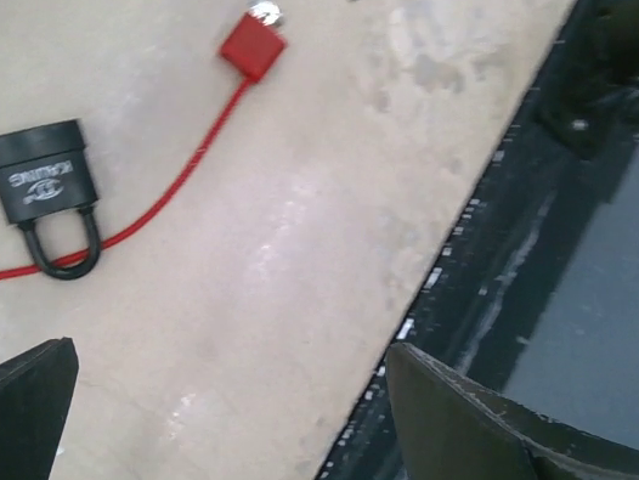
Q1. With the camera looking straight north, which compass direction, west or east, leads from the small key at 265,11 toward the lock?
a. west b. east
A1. a

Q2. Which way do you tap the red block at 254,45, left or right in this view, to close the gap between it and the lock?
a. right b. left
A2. b

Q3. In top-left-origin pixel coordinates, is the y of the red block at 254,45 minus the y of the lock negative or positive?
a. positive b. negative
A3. b

